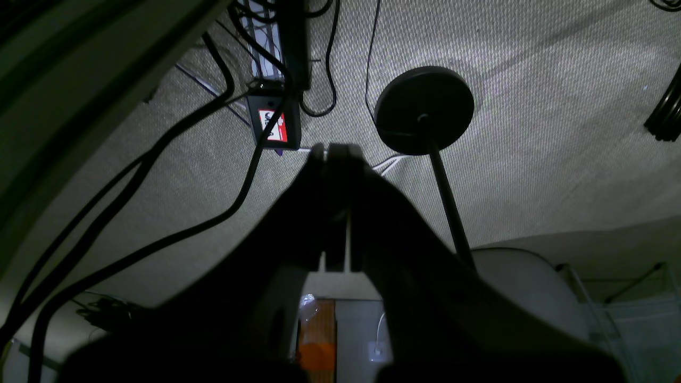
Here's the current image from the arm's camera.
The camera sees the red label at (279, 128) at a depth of 60.7cm.
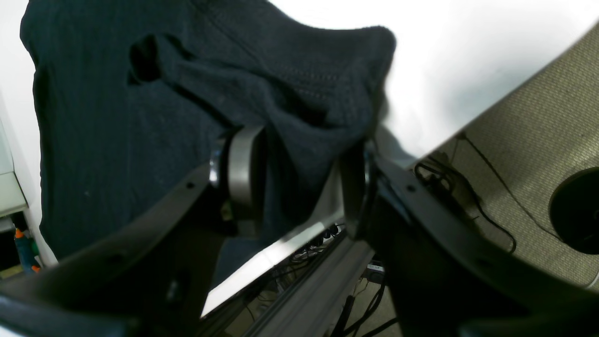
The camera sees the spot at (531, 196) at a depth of 66.2cm.
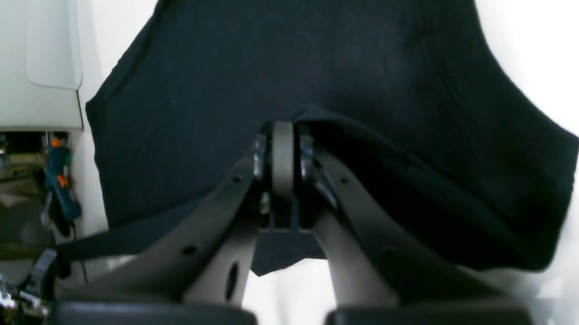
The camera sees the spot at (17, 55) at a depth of 52.6cm.
